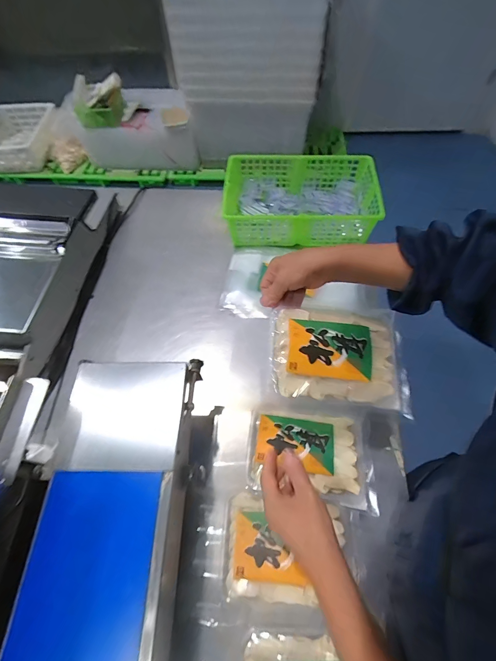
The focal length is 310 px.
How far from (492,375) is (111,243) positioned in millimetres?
805

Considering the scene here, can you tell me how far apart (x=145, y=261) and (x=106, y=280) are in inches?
3.84

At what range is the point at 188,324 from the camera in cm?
66.9

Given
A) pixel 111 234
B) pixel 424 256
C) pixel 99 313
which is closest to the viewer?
pixel 424 256

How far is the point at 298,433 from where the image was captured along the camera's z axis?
0.500m

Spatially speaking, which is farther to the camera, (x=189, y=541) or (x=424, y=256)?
(x=189, y=541)

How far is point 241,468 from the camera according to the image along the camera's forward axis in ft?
1.646

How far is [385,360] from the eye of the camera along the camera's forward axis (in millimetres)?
440

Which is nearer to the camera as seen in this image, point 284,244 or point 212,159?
point 284,244

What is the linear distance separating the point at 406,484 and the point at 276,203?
0.657 meters

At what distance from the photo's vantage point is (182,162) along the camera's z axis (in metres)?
1.852

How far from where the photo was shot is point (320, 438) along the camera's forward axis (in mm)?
496

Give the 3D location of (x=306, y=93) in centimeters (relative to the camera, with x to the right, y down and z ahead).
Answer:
(30.5, -124.4, 164.0)

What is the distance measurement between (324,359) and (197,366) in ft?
0.616

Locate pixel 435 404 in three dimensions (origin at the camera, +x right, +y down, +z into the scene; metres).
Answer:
(0.302, 0.119, 0.503)

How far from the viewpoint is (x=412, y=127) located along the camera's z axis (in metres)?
2.106

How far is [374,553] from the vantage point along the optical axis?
0.442 metres

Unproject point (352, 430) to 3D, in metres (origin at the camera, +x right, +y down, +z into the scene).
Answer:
(0.170, 0.164, 0.511)

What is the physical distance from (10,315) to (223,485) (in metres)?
0.495

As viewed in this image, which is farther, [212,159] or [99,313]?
[212,159]

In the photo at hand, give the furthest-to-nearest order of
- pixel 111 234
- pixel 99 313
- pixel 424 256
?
pixel 111 234, pixel 99 313, pixel 424 256

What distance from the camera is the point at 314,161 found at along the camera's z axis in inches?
29.53

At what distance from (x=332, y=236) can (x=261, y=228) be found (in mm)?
164
